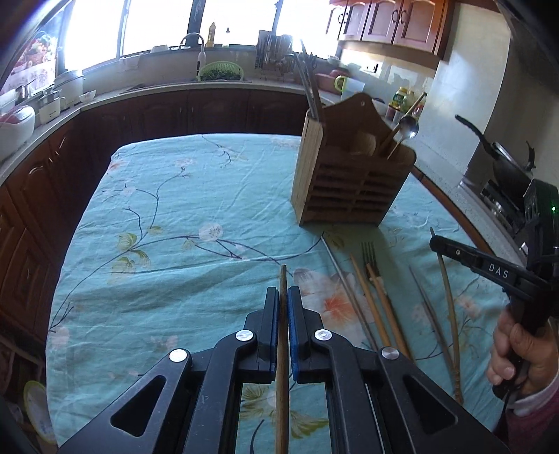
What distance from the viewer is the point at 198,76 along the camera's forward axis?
101.4 centimetres

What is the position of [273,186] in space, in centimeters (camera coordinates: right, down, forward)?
(-1.7, -8.6, 34.4)

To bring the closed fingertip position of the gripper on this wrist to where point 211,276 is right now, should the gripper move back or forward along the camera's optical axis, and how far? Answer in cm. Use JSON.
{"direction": "forward", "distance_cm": 8.1}

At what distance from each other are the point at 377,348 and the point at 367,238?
0.16 metres

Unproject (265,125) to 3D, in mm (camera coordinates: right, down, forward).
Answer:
(-107, -694, 1181)

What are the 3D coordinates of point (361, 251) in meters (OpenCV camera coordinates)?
(0.107, 0.017, 0.278)

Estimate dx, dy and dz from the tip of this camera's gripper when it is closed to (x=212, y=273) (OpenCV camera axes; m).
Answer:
(-0.074, 0.001, 0.083)

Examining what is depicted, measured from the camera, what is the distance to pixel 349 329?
199 mm

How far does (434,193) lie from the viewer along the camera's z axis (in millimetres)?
502

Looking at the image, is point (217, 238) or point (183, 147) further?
point (183, 147)

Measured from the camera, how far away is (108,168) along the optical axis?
0.32 m

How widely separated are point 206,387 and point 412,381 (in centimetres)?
6.1

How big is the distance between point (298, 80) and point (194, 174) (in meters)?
1.49

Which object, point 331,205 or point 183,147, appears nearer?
point 331,205

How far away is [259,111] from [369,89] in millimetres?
906

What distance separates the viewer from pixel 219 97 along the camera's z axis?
3.157 ft

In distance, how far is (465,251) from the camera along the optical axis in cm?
15.2

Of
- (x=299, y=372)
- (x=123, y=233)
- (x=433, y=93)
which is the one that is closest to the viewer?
(x=299, y=372)

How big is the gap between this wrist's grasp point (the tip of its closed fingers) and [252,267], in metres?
0.10

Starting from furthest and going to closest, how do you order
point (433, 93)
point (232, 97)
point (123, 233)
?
point (232, 97) → point (433, 93) → point (123, 233)

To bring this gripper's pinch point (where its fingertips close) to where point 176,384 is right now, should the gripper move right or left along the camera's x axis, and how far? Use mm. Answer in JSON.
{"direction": "left", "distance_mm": 30}

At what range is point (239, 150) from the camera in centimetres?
41.6

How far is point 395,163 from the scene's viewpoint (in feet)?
0.79

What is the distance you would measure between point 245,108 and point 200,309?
1209 mm

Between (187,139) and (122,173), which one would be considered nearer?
(122,173)

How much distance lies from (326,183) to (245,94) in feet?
3.57

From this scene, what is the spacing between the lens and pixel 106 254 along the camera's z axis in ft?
0.64
